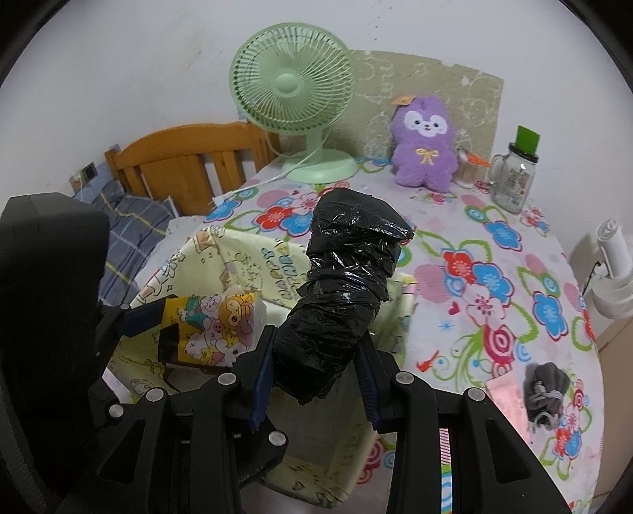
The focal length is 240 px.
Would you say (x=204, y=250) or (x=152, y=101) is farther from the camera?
(x=152, y=101)

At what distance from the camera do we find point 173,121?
0.619 m

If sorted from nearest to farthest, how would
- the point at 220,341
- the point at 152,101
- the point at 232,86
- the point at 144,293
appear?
the point at 220,341
the point at 144,293
the point at 232,86
the point at 152,101

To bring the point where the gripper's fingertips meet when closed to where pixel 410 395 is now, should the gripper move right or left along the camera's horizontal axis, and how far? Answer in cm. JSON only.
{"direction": "right", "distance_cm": 3.0}

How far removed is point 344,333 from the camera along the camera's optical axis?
0.335 feet

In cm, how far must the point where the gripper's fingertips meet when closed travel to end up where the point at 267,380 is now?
4.6

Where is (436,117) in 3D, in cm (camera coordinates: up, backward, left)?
(31.6, -38.2, -25.1)

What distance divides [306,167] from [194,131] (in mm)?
434

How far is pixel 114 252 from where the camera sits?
2.101 feet

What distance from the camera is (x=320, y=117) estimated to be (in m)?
0.357

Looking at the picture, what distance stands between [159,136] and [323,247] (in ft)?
2.934

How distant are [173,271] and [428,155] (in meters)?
0.459

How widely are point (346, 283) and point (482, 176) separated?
1.932ft

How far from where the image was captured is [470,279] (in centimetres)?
27.5

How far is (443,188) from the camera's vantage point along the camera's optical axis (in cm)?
41.9

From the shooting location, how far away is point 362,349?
3.88 inches

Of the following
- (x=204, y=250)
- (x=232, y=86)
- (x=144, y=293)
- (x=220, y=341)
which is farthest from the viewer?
(x=232, y=86)

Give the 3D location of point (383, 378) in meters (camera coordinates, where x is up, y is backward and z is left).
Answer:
(-0.038, -0.079, -0.025)

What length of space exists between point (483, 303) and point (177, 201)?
1.036 meters

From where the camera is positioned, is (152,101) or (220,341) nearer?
(220,341)

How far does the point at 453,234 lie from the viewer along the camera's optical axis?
0.339 metres

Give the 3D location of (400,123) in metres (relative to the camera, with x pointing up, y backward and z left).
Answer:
(0.303, -0.412, -0.176)

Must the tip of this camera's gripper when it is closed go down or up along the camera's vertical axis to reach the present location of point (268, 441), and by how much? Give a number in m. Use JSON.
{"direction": "down", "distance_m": 0.035}

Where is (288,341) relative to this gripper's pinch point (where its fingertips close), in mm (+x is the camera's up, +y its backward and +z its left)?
(6, 26, 12)

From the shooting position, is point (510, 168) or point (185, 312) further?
point (510, 168)

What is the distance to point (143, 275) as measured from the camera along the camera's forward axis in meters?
0.452

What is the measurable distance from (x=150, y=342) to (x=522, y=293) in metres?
0.441
